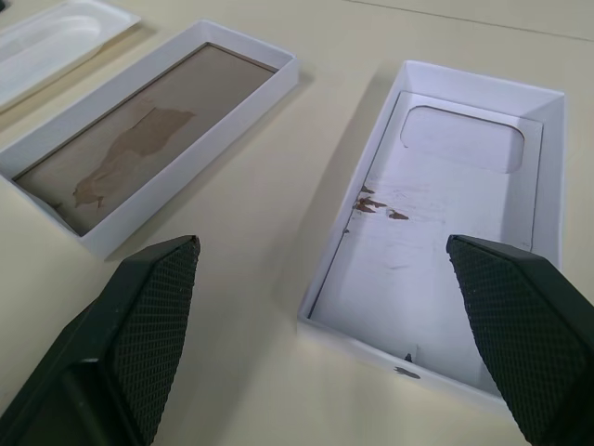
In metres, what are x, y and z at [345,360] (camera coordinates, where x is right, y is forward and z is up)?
(0.022, 0.149, -0.057)

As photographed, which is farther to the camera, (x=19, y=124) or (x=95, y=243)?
(x=19, y=124)

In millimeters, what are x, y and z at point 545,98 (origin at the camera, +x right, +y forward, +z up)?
(144, 205, 70)

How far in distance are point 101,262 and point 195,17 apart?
0.214 m

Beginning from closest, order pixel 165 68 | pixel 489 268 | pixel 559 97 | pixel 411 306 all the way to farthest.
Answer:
pixel 489 268 < pixel 411 306 < pixel 559 97 < pixel 165 68

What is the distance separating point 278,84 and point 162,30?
5.00 inches

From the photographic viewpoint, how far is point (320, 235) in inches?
7.08

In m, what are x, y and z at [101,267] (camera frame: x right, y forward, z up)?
(-0.095, 0.181, -0.022)

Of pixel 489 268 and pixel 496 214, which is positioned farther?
pixel 496 214

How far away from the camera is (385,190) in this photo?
0.191 metres

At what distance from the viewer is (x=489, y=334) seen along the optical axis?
0.081m

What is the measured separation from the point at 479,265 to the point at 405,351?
73 mm

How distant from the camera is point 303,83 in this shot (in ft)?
0.783

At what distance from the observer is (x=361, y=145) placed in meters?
0.207

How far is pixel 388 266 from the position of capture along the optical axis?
168mm

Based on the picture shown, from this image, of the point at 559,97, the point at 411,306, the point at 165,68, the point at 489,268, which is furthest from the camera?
the point at 165,68

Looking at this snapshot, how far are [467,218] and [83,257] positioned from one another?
194mm

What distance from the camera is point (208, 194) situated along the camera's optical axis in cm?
19.9

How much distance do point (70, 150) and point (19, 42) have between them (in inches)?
5.74

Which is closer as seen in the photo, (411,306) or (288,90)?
(411,306)

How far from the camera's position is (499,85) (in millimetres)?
209

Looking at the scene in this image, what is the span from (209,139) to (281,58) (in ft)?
0.281

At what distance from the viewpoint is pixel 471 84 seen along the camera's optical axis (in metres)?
0.214
